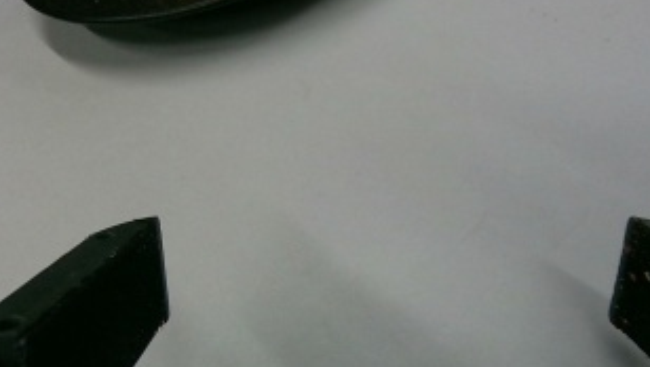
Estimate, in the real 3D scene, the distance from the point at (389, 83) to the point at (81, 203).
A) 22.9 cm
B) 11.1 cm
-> B
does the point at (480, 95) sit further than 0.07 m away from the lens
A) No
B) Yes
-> B
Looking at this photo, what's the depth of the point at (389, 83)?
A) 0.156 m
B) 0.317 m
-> A
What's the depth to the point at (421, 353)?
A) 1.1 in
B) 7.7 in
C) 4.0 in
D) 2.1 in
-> C
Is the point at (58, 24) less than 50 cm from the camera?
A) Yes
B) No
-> A
